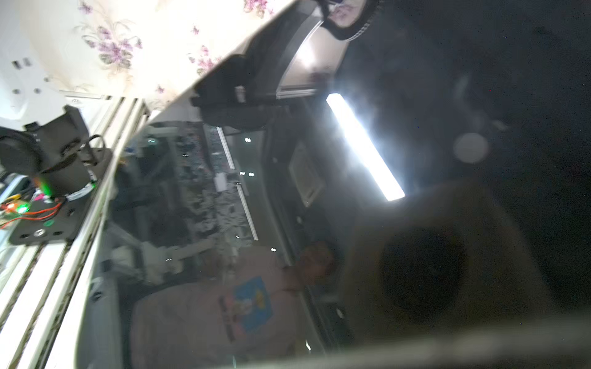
Q: Camera-wise, the surface at (58, 143) or the surface at (113, 120), which is closer?
A: The surface at (58, 143)
Q: Which of the surface at (121, 108) and the surface at (328, 292) is at the front, depth-wise?
A: The surface at (328, 292)
Q: How far into the scene is the surface at (62, 229), counting from the camera, in millimeters?
A: 311 millimeters
Q: Can you estimate how far the surface at (62, 229) is from the surface at (58, 143), in millimeters?
A: 121 millimeters
Q: Tell me the distance from the viewpoint to the surface at (255, 351). Answer in millimeters.
A: 139 millimeters
Q: Camera-to-surface at (57, 262) range, in millimeters?
A: 290 millimeters
